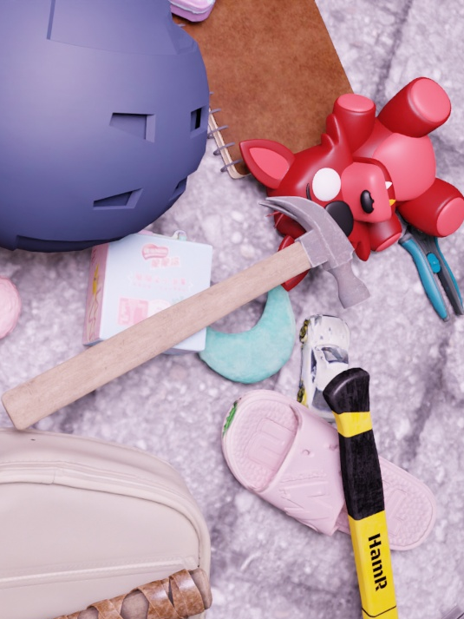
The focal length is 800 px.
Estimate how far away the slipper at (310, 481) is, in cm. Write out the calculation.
Edges: (227, 413), (424, 539)
Actual span across the view ≈ 21.5 cm
Span in the image = √((424 − 227)² + (539 − 413)²) = 234 px
Distance from the camera = focal length × actual span ÷ span in the image = 800 × 21.5 ÷ 234 = 73.5 cm
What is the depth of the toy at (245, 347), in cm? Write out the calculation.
Edges: (199, 357), (290, 302)
Actual span across the view ≈ 10.0 cm
Span in the image = √((290 − 199)² + (357 − 302)²) = 106 px
Distance from the camera = focal length × actual span ÷ span in the image = 800 × 10.0 ÷ 106 = 75.5 cm
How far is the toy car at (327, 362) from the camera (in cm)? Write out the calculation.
Edges: (326, 314), (322, 417)
Actual span across the view ≈ 10.0 cm
Span in the image = √((326 − 322)² + (417 − 314)²) = 103 px
Distance from the camera = focal length × actual span ÷ span in the image = 800 × 10.0 ÷ 103 = 77.7 cm
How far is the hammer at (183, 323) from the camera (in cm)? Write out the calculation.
Edges: (2, 396), (351, 263)
Actual span across the view ≈ 30.9 cm
Span in the image = √((351 − 2)² + (396 − 263)²) = 373 px
Distance from the camera = focal length × actual span ÷ span in the image = 800 × 30.9 ÷ 373 = 66.3 cm
